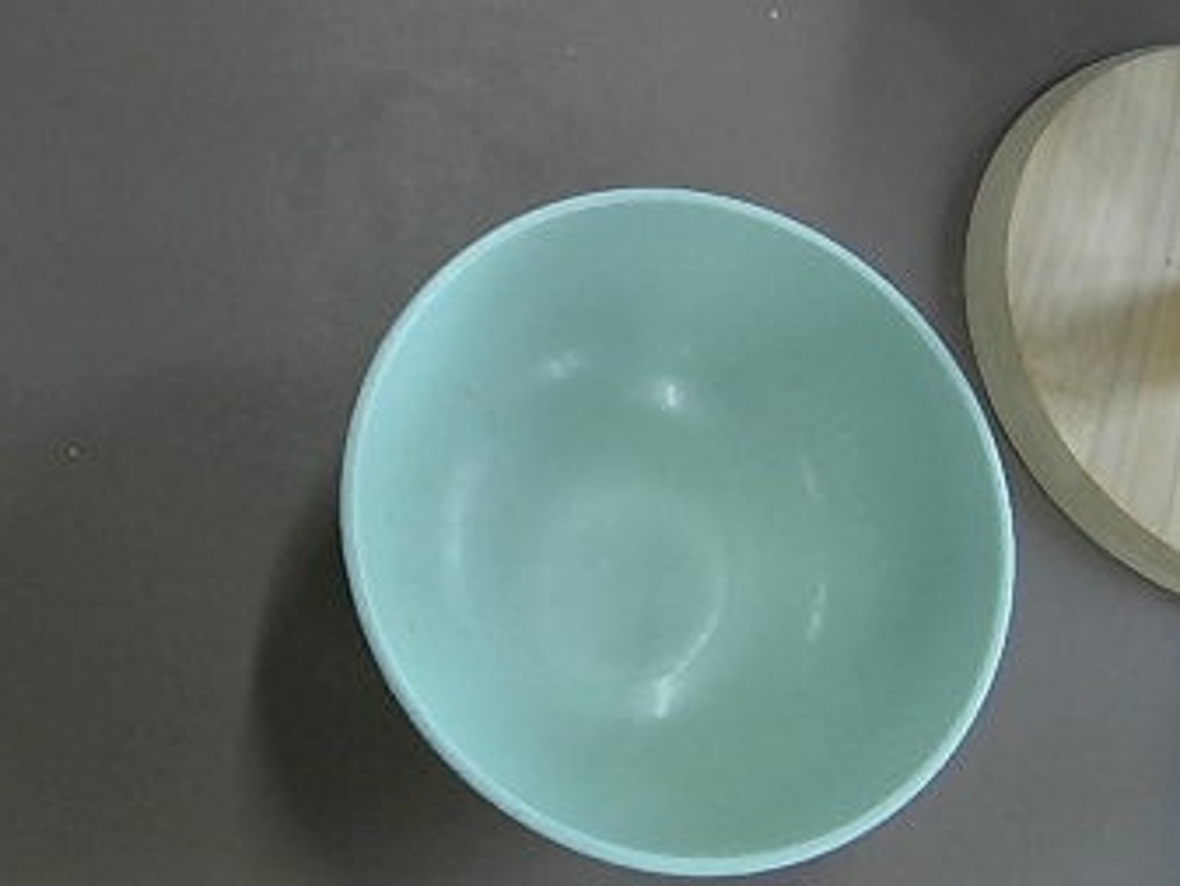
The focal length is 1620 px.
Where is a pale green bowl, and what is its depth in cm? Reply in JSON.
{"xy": [677, 534], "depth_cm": 35.7}
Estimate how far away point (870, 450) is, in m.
0.343
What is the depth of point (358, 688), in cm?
34.6
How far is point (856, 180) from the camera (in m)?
0.406
